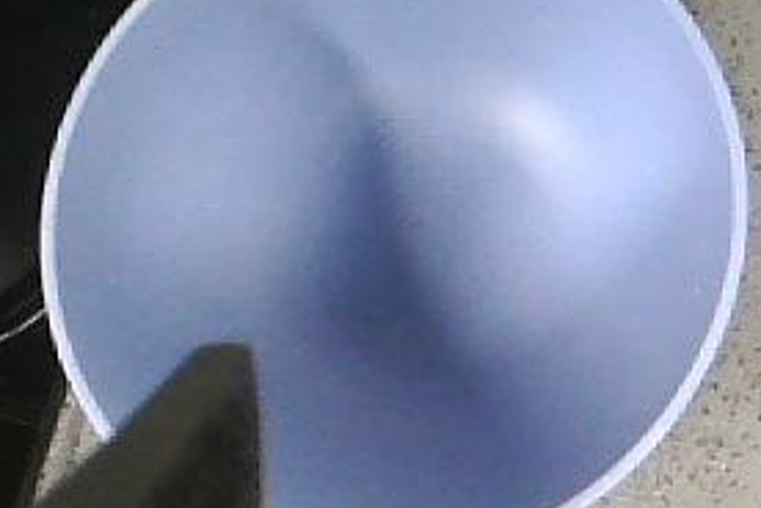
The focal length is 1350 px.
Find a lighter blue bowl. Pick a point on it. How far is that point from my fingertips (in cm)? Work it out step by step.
Where the fingertips would meet: pixel (547, 432), depth ≈ 11.7 cm
Lighter blue bowl: pixel (409, 142), depth ≈ 35.2 cm
Ahead = object depth - fingertip depth = 35.2 - 11.7 = 23.5 cm
Right of the fingertips ≈ -3.5 cm
Down from the fingertips ≈ -1.2 cm
Distance = sqrt(ahead^2 + right^2 + down^2) = sqrt(23.5^2 + (-3.5)^2 + (-1.2)^2) = 23.8 cm
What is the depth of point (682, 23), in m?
0.289
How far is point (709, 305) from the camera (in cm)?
27.1
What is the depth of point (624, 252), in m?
0.323
